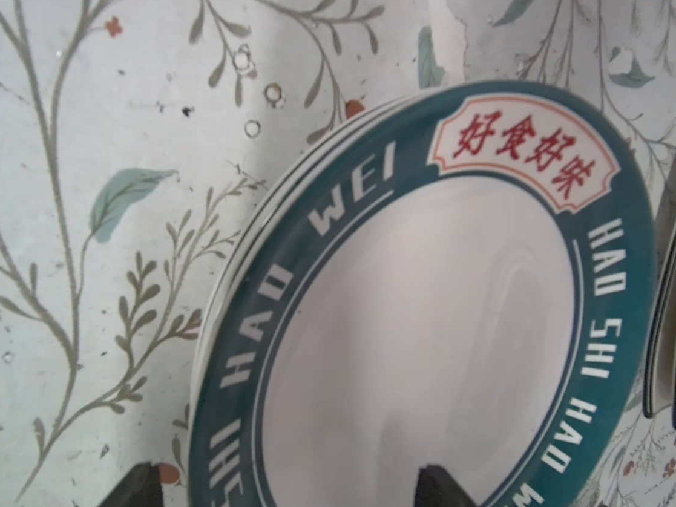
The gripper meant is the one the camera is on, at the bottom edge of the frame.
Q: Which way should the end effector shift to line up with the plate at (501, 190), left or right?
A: Going by the photo, right.
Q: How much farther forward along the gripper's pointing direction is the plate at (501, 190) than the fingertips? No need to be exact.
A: Looks like 71 mm.
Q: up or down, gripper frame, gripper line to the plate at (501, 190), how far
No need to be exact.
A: I'd say 44 mm up.
